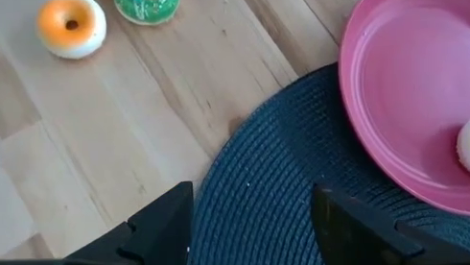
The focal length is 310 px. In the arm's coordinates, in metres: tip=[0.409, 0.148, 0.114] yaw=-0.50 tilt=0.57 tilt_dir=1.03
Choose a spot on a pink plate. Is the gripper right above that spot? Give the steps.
Pink plate: at (412, 53)
Where the gripper would land: (235, 199)
Gap right in the picture ≈ 0.150 m
Gap up in the picture ≈ 0.122 m
Picture right, in the arm's axes = (cos(yaw), sin(yaw)) = (cos(-0.50), sin(-0.50)) = (0.878, -0.479)
Picture up, in the arm's axes = (-sin(yaw), cos(yaw)) = (0.479, 0.878)
Move = gap right × picture right + gap up × picture up = 0.150 × (0.878, -0.479) + 0.122 × (0.479, 0.878) = (0.190, 0.035) m
Target = tip + move = (0.409, 0.148) + (0.190, 0.035) = (0.599, 0.183) m
Distance to move = √(0.190² + 0.035²) = 0.193 m
Lined up (within 0.02 m)? 0.193 ≥ 0.02, so no
